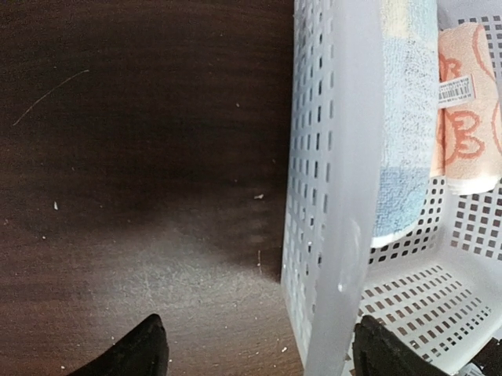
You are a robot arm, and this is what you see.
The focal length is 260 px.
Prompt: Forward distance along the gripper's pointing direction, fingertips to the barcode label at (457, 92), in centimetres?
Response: About 8.8 centimetres

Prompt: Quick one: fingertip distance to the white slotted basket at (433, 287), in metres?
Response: About 0.182 metres

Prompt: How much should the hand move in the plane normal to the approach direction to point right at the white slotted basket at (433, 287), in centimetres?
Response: Right 15.3 centimetres, down 6.4 centimetres

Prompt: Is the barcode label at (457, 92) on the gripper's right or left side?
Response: Right

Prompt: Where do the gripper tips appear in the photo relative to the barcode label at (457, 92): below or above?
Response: Below

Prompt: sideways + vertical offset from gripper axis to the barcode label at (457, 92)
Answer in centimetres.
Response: Right 13.2 centimetres, up 9.5 centimetres

